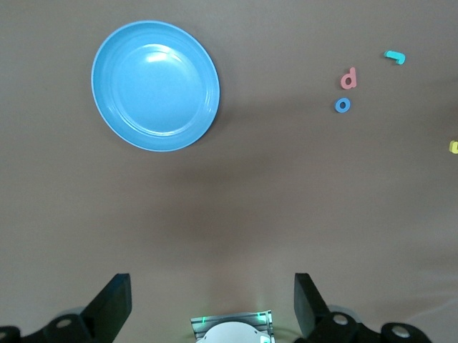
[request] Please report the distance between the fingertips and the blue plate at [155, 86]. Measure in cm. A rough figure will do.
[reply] 37 cm
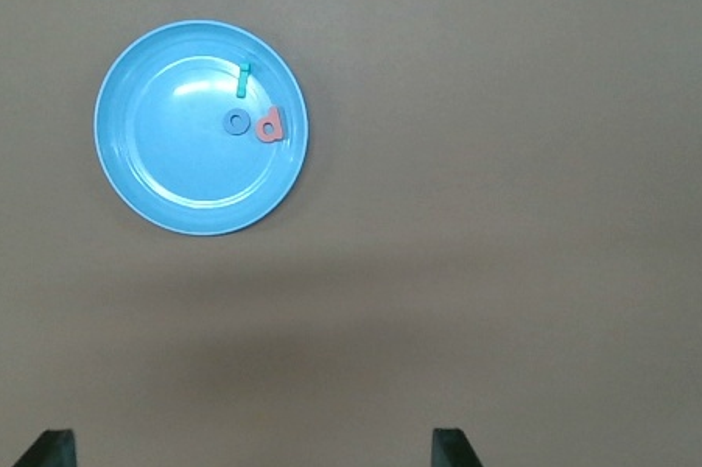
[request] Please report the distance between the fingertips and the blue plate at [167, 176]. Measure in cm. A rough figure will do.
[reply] 44 cm
